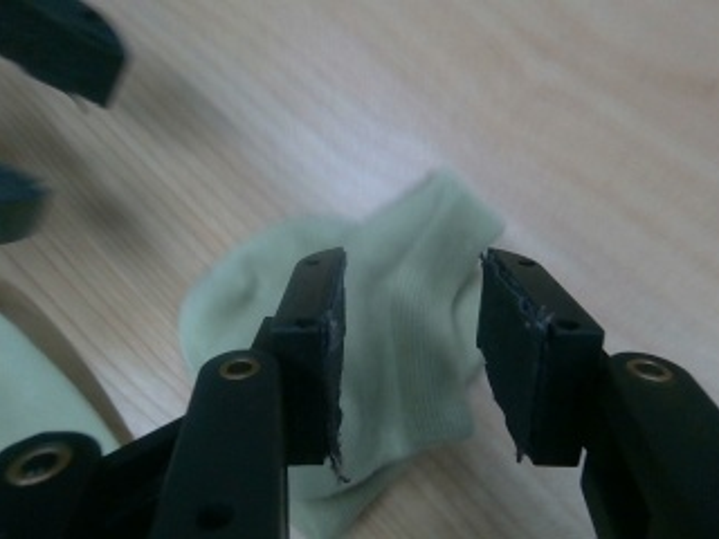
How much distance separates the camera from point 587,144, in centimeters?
Somewhere near 16.7cm.
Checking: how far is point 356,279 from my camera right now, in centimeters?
Somewhere near 13.3cm.
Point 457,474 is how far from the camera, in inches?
Point 457,474 sits about 5.1in away.
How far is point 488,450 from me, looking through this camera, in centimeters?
Around 13.0cm.
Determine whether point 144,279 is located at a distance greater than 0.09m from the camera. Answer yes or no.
yes
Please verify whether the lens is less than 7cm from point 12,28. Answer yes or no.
no
